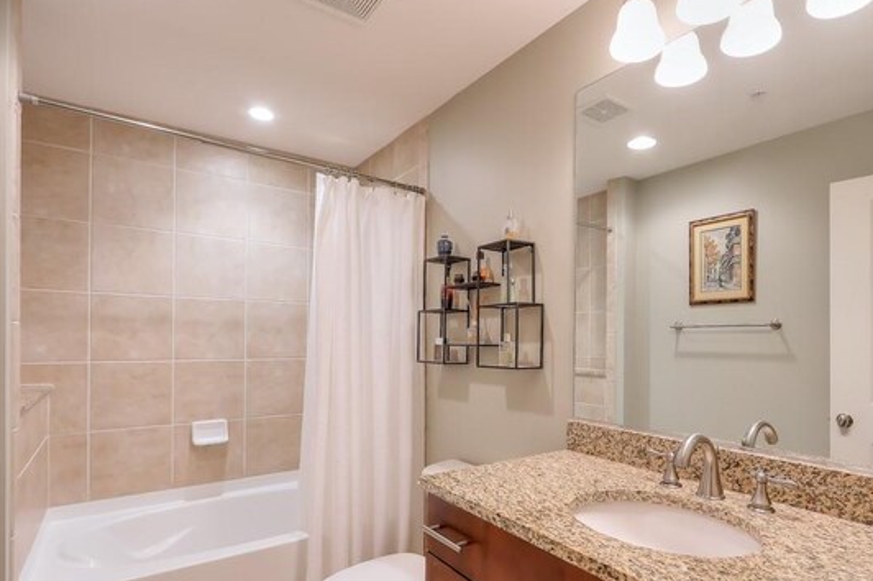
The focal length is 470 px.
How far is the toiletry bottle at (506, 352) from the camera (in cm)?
190.4
